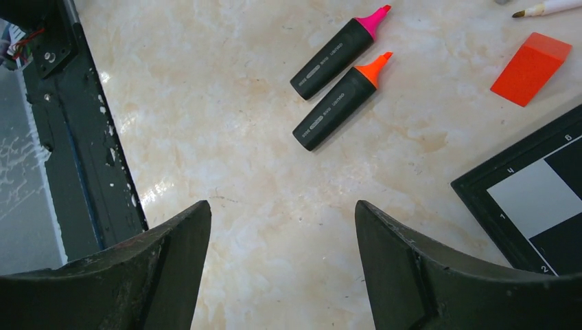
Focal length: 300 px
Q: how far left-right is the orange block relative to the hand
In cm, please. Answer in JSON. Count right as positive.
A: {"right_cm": 16.1}
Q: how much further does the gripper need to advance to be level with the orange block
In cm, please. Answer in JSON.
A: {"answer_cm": 9.1}
